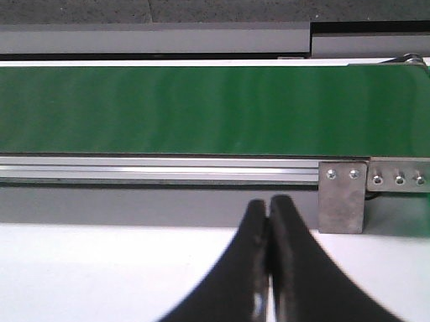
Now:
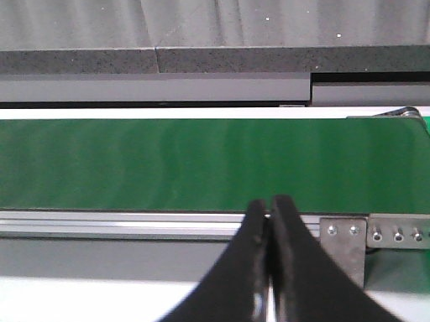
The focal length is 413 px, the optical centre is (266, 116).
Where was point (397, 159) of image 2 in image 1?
[400, 105]
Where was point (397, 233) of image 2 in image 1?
[398, 176]
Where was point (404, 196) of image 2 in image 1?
[406, 140]
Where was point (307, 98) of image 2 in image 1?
[307, 50]
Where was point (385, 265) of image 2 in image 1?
[385, 209]
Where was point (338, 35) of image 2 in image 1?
out of view
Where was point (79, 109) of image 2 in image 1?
[71, 61]
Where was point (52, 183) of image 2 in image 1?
[43, 128]
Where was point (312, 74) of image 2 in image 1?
[312, 23]
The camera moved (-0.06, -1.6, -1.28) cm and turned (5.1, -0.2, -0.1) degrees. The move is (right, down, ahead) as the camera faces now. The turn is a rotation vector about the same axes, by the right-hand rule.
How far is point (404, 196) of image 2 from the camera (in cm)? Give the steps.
Match in image 1: (406, 140)
Lens distortion: small
Without the rotation = (406, 140) rotated by (-5.1, 0.2, 0.1) degrees = (409, 177)
Disparity in y = 177 − 196 = -19 px
Pixels from centre = 177 − 116 = 61 px
Depth = (focal length × move down − pixels from centre × move ahead) / disparity = (413 × (-1.6) − 61 × (-1.28)) / (-19) = (-660.8 − (-78.08)) / (-19) = -582.72 / (-19) = 30.7 cm
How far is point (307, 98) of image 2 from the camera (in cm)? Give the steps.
Match in image 1: (307, 50)
Lens distortion: small
Without the rotation = (307, 50) rotated by (-5.1, 0.2, 0.1) degrees = (308, 87)
Disparity in y = 87 − 98 = -11 px
Pixels from centre = 87 − 116 = -29 px
Depth = (focal length × move down − pixels from centre × move ahead) / disparity = (413 × (-1.6) − (-29) × (-1.28)) / (-11) = (-660.8 − 37.12) / (-11) = -697.92 / (-11) = 63.4 cm
